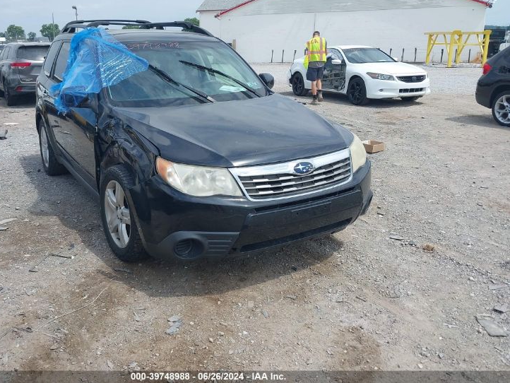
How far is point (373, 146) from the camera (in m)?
7.34
